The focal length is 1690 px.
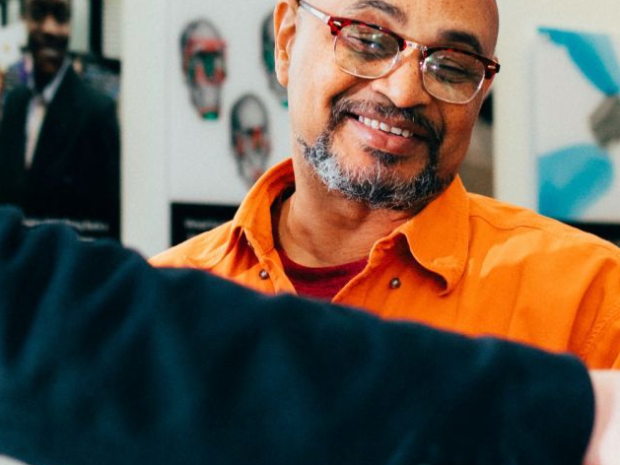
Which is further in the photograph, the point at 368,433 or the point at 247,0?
the point at 247,0

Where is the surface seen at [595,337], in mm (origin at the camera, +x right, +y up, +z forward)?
(371, -136, 2252)

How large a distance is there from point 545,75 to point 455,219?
2.79 metres

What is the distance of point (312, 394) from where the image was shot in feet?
3.18

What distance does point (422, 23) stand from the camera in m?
2.37

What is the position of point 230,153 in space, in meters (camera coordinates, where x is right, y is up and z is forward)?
(-0.20, 0.20, 4.29)

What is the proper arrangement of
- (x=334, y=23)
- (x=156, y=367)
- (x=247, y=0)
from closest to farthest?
(x=156, y=367)
(x=334, y=23)
(x=247, y=0)

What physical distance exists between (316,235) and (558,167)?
9.12ft

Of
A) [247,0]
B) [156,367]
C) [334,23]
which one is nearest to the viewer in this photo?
[156,367]

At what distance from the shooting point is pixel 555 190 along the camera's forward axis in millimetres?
5105

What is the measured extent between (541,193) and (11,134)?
72.3 inches

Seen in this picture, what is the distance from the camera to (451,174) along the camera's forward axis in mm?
2423

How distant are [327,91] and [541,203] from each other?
2.75m

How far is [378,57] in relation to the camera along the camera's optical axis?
2.38m

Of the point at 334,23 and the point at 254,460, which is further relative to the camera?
the point at 334,23

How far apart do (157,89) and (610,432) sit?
3.22 m

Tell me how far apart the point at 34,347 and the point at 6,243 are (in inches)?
2.5

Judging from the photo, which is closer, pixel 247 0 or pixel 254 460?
pixel 254 460

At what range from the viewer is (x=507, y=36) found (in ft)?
16.5

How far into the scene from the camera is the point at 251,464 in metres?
0.96

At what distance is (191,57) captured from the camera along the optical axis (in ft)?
13.8

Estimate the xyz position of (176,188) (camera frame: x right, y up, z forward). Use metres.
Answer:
(-0.33, 0.11, 4.17)

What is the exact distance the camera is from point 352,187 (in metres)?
2.37
